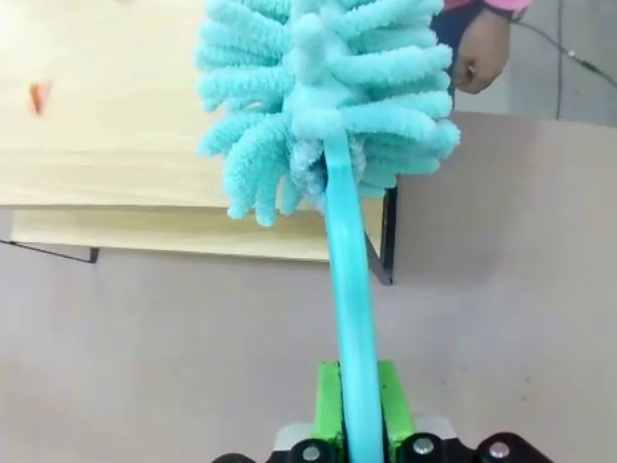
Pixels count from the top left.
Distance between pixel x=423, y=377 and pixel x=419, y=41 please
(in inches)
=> My estimate is 17.0 inches.
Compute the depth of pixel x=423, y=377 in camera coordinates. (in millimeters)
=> Pixel x=423, y=377 sits about 500 millimeters away.
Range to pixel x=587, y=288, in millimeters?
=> Approximately 478 millimeters.
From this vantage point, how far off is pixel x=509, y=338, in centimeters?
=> It's about 48.8 centimeters away.
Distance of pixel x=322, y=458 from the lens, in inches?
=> Close to 4.0 inches.
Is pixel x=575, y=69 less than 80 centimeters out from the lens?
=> Nope.
